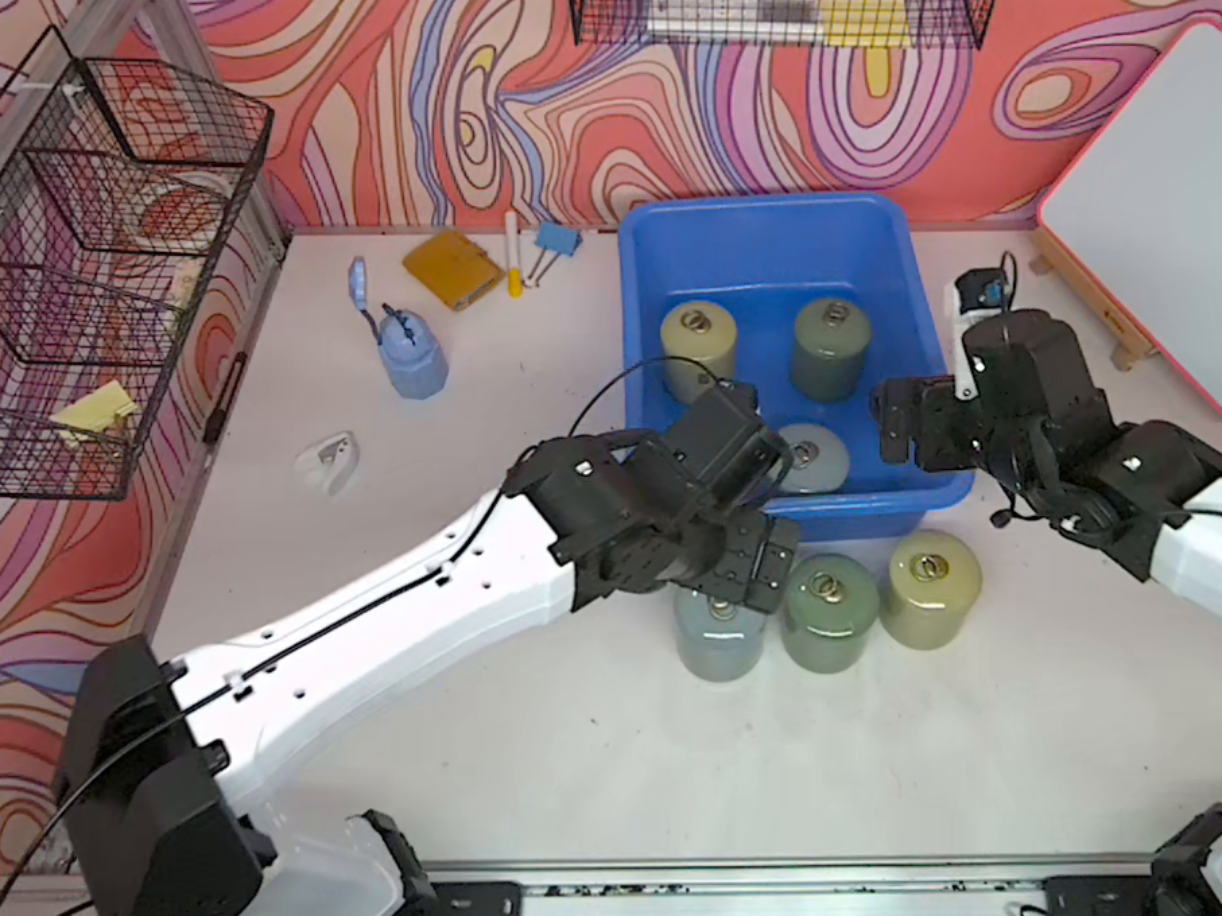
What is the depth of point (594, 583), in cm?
51.8
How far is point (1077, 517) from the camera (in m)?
0.563
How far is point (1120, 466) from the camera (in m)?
0.563
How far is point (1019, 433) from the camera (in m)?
0.619
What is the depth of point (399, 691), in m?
0.461
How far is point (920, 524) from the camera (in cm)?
94.9
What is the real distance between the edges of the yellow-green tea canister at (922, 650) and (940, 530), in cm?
11.8
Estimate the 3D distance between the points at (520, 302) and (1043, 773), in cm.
72.4
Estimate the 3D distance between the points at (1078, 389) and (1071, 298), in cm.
59.5
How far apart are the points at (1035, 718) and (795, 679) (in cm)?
21.1
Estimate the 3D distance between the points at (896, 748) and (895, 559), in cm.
15.8
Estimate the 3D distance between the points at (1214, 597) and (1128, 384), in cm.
60.0
